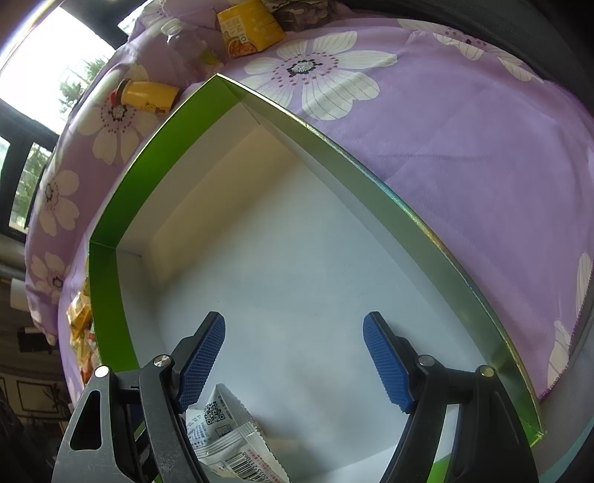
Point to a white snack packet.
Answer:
(230, 442)

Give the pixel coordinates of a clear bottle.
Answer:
(185, 44)

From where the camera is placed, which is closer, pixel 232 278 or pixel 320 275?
pixel 320 275

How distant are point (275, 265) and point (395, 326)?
88mm

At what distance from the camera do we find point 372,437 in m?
0.100

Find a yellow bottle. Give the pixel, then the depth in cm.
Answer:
(152, 94), 30.6 cm

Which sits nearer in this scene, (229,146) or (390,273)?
(390,273)

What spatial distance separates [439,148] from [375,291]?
124 mm

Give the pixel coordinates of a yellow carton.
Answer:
(248, 27)

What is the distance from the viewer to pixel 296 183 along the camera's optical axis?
167mm

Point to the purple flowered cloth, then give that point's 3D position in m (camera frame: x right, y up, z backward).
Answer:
(463, 148), at (0.135, 0.085, -0.132)

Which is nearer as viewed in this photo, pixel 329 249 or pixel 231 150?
pixel 329 249

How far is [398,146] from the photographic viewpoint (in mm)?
151

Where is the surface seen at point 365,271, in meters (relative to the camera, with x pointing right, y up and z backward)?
(0.042, -0.010, -0.132)

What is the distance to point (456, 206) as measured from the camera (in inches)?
4.85

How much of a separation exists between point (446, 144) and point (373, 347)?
161mm

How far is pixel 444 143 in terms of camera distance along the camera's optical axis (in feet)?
0.454

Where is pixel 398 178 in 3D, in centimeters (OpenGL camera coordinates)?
(7.3, 5.3, -14.4)

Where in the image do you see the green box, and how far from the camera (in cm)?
(111, 207), 17.4 cm

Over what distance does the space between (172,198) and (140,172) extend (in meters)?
0.045

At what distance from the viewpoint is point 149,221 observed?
0.654 ft

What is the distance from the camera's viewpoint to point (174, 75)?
314 mm

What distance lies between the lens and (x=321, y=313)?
136 mm
